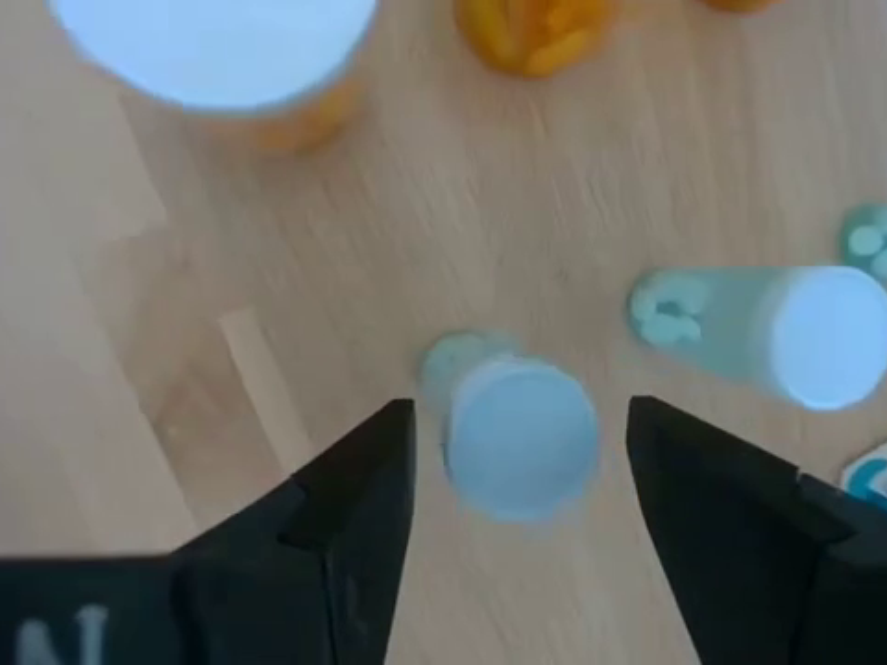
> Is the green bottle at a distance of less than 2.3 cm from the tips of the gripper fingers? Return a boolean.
true
